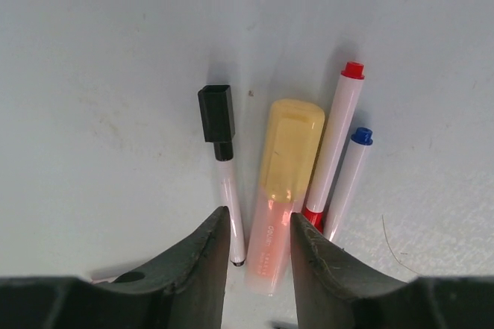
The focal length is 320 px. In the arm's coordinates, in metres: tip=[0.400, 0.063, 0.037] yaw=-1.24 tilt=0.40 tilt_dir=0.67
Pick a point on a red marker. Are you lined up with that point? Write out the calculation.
Red marker: pixel (335, 137)
Spot straight below the gripper: (261, 203)
Offset right in the image: about 0.032 m
Offset up in the image: about 0.035 m
Image right, in the arm's axes = (cos(yaw), sin(yaw)) = (cos(-1.24), sin(-1.24)) = (0.325, -0.946)
Image up, in the arm's axes = (-sin(yaw), cos(yaw)) = (0.946, 0.325)
Move = offset right * image right + offset up * image up = 0.032 * (0.325, -0.946) + 0.035 * (0.946, 0.325) = (0.044, -0.019) m
Goal = tip + move = (0.400, 0.063) + (0.044, -0.019) = (0.444, 0.044) m
Distance to move = sqrt(0.044^2 + (-0.019)^2) = 0.048 m
Lined up (within 0.02 m)? 0.048 >= 0.02, so no
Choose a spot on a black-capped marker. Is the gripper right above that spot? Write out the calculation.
Black-capped marker: pixel (225, 180)
Spot straight below the gripper: (261, 203)
Offset right in the image: about -0.019 m
Offset up in the image: about 0.010 m
Image right, in the arm's axes = (cos(yaw), sin(yaw)) = (cos(-1.24), sin(-1.24)) = (0.325, -0.946)
Image up, in the arm's axes = (-sin(yaw), cos(yaw)) = (0.946, 0.325)
Move = offset right * image right + offset up * image up = -0.019 * (0.325, -0.946) + 0.010 * (0.946, 0.325) = (0.003, 0.021) m
Goal = tip + move = (0.400, 0.063) + (0.003, 0.021) = (0.403, 0.084) m
Distance to move = sqrt(0.003^2 + 0.021^2) = 0.021 m
Lined up (within 0.02 m)? 0.021 >= 0.02, so no
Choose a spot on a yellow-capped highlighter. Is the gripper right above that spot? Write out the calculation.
Yellow-capped highlighter: pixel (289, 160)
Spot straight below the gripper: (261, 203)
Offset right in the image: about 0.013 m
Offset up in the image: about 0.025 m
Image right, in the arm's axes = (cos(yaw), sin(yaw)) = (cos(-1.24), sin(-1.24)) = (0.325, -0.946)
Image up, in the arm's axes = (-sin(yaw), cos(yaw)) = (0.946, 0.325)
Move = offset right * image right + offset up * image up = 0.013 * (0.325, -0.946) + 0.025 * (0.946, 0.325) = (0.028, -0.004) m
Goal = tip + move = (0.400, 0.063) + (0.028, -0.004) = (0.428, 0.059) m
Distance to move = sqrt(0.028^2 + (-0.004)^2) = 0.028 m
Lined up (within 0.02 m)? 0.028 >= 0.02, so no
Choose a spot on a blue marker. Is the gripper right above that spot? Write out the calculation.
Blue marker: pixel (350, 180)
Spot straight below the gripper: (261, 203)
Offset right in the image: about 0.042 m
Offset up in the image: about 0.015 m
Image right, in the arm's axes = (cos(yaw), sin(yaw)) = (cos(-1.24), sin(-1.24)) = (0.325, -0.946)
Image up, in the arm's axes = (-sin(yaw), cos(yaw)) = (0.946, 0.325)
Move = offset right * image right + offset up * image up = 0.042 * (0.325, -0.946) + 0.015 * (0.946, 0.325) = (0.028, -0.035) m
Goal = tip + move = (0.400, 0.063) + (0.028, -0.035) = (0.428, 0.028) m
Distance to move = sqrt(0.028^2 + (-0.035)^2) = 0.045 m
Lined up (within 0.02 m)? 0.045 >= 0.02, so no
